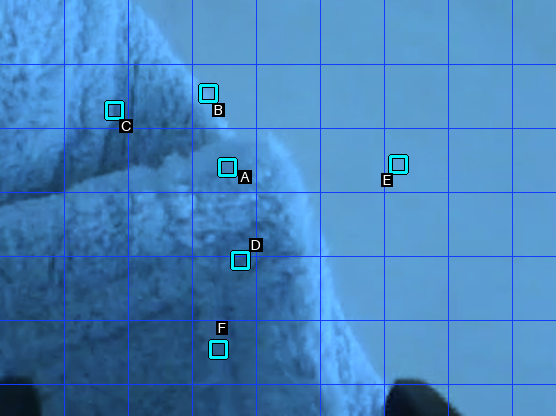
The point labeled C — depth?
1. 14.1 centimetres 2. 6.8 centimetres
1
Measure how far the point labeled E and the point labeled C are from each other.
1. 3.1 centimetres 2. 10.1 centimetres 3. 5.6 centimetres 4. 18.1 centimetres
3
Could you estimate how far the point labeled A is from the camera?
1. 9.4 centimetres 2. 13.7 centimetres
2
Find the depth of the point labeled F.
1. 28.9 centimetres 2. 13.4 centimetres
2
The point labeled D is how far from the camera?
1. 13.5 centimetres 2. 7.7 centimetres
1
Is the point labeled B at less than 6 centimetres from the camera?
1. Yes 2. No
2
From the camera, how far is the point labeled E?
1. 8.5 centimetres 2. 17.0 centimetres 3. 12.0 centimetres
2
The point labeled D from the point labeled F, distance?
1.3 centimetres
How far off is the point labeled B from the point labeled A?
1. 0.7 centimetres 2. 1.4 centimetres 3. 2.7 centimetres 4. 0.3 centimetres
3
